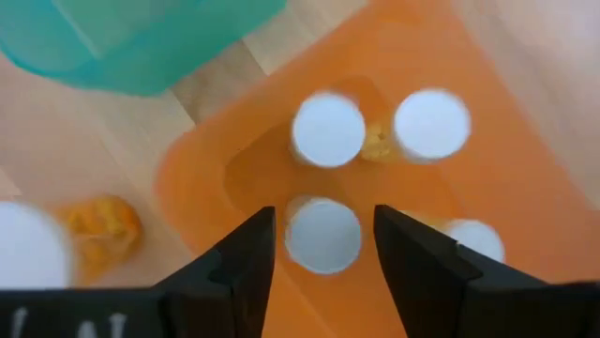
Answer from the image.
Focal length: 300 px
> Quick one: the white-capped bottle @ column 323, row 236 nearer the lens than the point at column 140, row 55? (Y/N)
Y
> Of the two, the point at column 279, row 56 and the point at column 97, row 212, which one is farther back?
the point at column 279, row 56
> Tell me the distance between the camera and the point at column 488, row 220. Measure in inches.
approx. 7.0 inches
> 5 inches — is the point at column 13, row 220 closer than that to the camera? (Y/N)
Y
> Find the depth of the point at column 98, row 156. Measure in inches.
approx. 6.2 inches
> What distance is the point at column 203, row 69 from the camera at? Measure in inches.
approx. 6.5 inches
